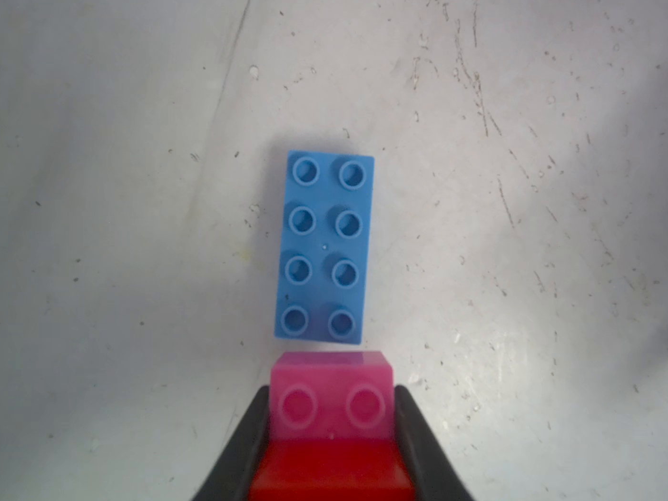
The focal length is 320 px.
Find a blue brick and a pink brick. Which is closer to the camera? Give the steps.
Blue brick: pixel (329, 181), depth ≈ 11.4 cm
Pink brick: pixel (331, 390), depth ≈ 8.5 cm
Comparison: 8.5 < 11.4
Closer: pink brick
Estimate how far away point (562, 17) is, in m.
0.13
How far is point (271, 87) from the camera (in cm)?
13.4
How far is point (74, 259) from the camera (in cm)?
13.4
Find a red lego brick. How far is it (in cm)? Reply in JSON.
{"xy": [341, 476], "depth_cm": 7.0}
